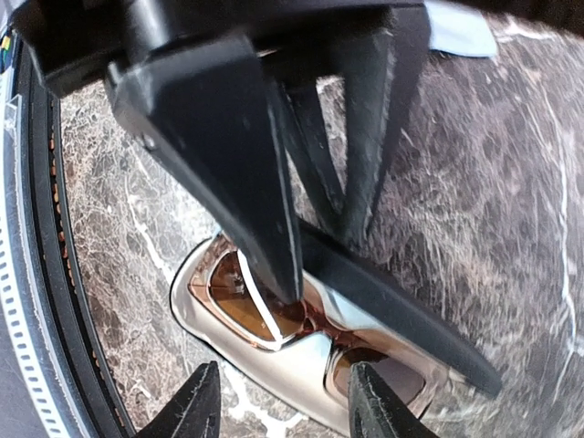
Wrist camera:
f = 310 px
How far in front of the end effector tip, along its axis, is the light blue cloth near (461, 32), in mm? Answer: 140 mm.
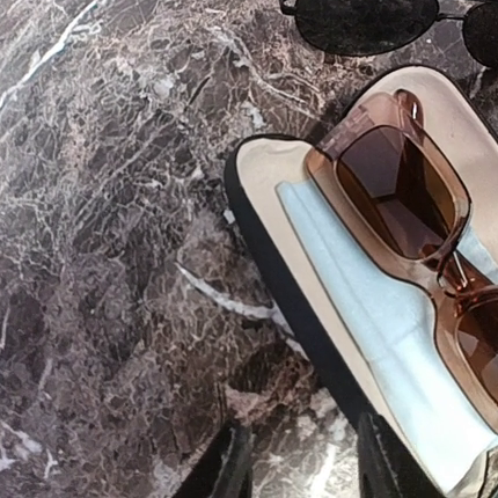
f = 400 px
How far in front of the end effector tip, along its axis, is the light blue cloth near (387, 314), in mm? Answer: 49 mm.
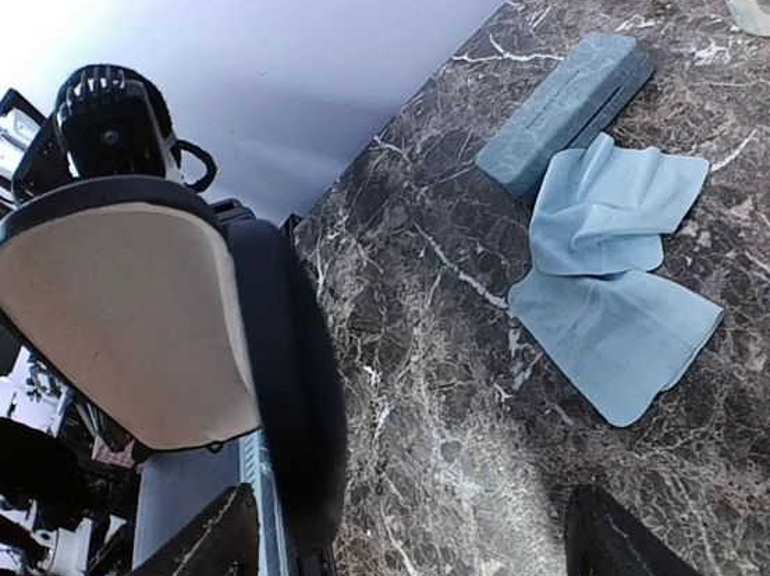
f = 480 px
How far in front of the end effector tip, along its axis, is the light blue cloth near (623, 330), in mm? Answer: 142 mm.
